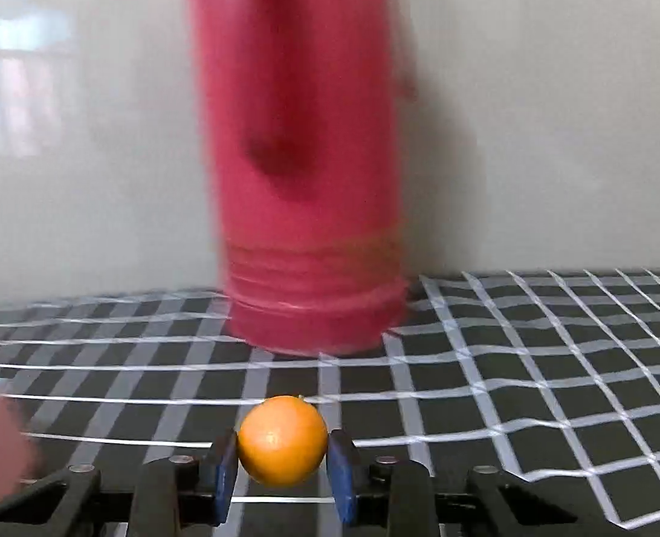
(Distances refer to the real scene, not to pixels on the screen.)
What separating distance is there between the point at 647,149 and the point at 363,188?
36.8cm

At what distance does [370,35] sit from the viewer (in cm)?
24.8

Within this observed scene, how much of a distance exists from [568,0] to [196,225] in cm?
44.5

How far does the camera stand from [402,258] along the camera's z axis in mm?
328

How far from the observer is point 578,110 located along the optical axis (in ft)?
1.277

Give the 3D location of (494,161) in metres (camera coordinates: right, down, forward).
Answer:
(0.158, -0.105, 0.406)

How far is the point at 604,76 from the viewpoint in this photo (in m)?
0.376

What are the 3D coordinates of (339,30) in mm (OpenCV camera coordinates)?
(8, -138, 235)

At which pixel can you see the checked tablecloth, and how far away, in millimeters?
(556, 398), 245 millimeters

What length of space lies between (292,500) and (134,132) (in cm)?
35.2

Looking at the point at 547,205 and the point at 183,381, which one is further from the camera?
the point at 547,205

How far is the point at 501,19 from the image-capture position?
1.184ft

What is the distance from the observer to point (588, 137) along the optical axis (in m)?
0.397

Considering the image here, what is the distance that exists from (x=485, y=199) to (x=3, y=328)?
0.487 meters

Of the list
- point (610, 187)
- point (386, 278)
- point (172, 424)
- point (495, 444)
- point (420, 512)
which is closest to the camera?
point (420, 512)

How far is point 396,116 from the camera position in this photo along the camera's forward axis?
0.285 meters

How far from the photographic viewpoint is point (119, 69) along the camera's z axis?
0.364 metres

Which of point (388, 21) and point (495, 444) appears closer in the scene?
point (495, 444)

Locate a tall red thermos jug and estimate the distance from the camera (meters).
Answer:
(308,156), 0.255 meters
